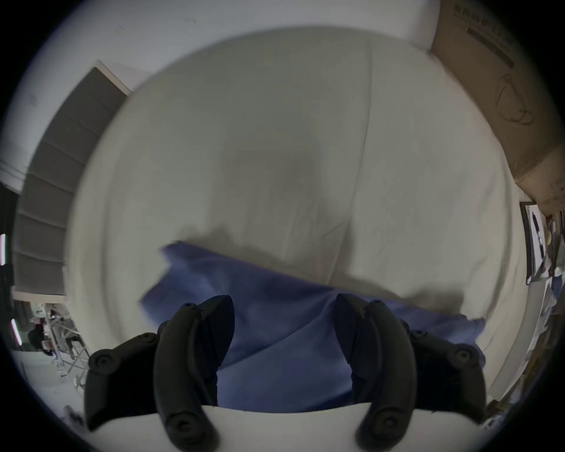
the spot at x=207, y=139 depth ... 16 cm.
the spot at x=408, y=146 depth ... 12 cm.
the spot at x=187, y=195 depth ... 15 cm.
